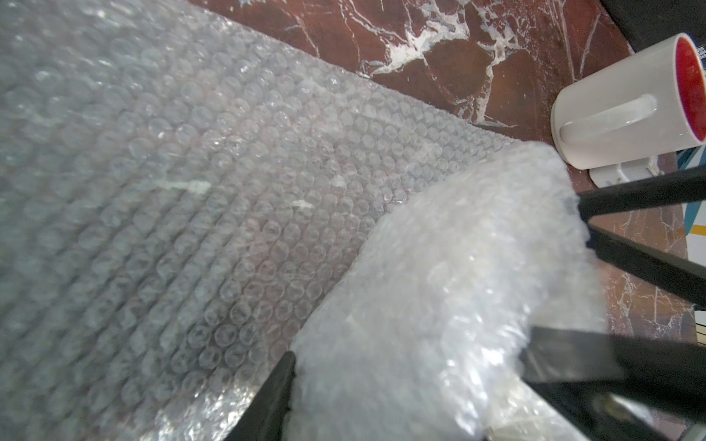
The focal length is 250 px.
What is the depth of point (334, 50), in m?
0.15
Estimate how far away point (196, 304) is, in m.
0.11
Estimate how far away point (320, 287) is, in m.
0.14
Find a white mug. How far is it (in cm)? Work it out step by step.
Location: (628, 114)
Opposite edges: (618, 62), (641, 158)
Size in the image = √((641 − 618)² + (158 − 62)²) = 99 px
Actual size ≈ 8.0 cm
Distance from the camera = focal length × actual size / size in the image = 250 × 8.0 / 99 = 20.2 cm
